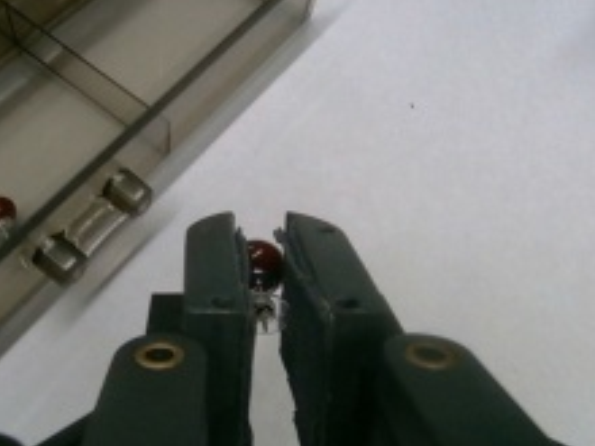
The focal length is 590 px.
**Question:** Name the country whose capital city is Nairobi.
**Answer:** Kenya

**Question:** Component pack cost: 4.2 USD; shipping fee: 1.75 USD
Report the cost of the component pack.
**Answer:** The component pack costs 4.2 USD.

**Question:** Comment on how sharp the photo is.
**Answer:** Somewhat blurry and low-resolution

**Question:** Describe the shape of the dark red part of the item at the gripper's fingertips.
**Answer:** It looks round, like a small dome or ball.

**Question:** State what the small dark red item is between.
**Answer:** It is between the two dark fingers of the gripper.

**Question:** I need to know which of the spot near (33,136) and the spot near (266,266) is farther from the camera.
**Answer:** Between the spot near (33,136) and the spot near (266,266), the object deeper in the scene is the spot near (33,136).

